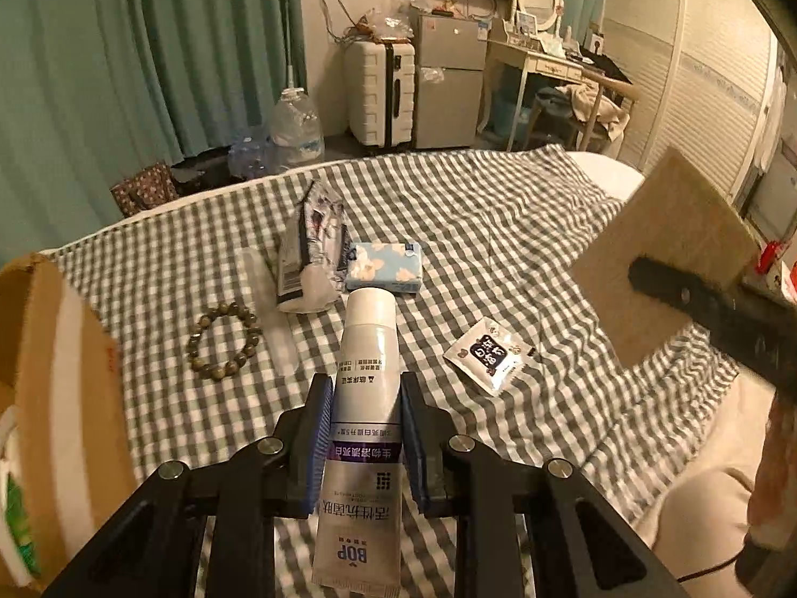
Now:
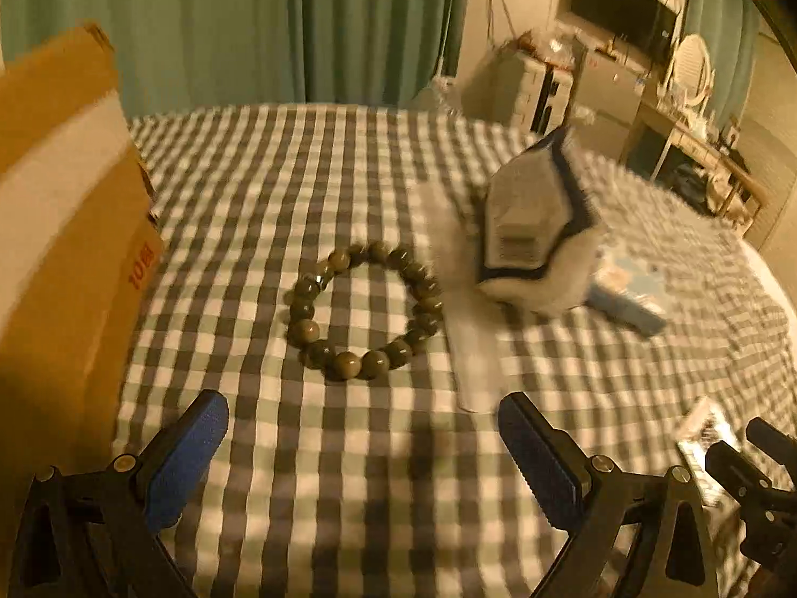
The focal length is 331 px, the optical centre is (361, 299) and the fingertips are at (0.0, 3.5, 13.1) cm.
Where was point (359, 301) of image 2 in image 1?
[219, 338]
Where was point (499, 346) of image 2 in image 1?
[295, 337]
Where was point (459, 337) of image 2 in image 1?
[271, 340]
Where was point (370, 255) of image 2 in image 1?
[219, 311]
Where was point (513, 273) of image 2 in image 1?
[290, 296]
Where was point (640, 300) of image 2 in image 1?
[392, 276]
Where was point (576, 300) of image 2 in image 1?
[328, 298]
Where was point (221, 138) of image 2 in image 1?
[121, 255]
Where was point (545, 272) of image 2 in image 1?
[302, 292]
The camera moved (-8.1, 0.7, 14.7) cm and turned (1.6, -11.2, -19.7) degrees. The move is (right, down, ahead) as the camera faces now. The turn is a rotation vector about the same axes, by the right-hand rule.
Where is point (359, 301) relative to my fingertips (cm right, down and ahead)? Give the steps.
In image 1: (219, 338)
Lens distortion: too large to triangulate
Depth ≈ 16.2 cm
Right of the camera = (x - centre x) * depth / focal length = (359 - 361) * 16.2 / 331 = -0.1 cm
Down from the camera = (y - centre y) * depth / focal length = (301 - 299) * 16.2 / 331 = 0.1 cm
Offset = (right, down, depth) - fingertips = (-0.1, 0.1, 16.2) - (0.0, 3.5, 13.1) = (-0.1, -3.4, 3.1) cm
Between the fingers? no
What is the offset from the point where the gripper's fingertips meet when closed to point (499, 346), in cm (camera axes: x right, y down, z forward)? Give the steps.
In image 1: (295, 337)
Lens distortion: too large to triangulate
Depth ≈ 15.0 cm
Right of the camera ≈ 6.8 cm
Down from the camera ≈ 2.3 cm
Offset = (right, down, depth) - fingertips = (6.8, 2.3, 15.0) - (0.0, 3.5, 13.1) = (6.8, -1.2, 1.9) cm
Between the fingers? no
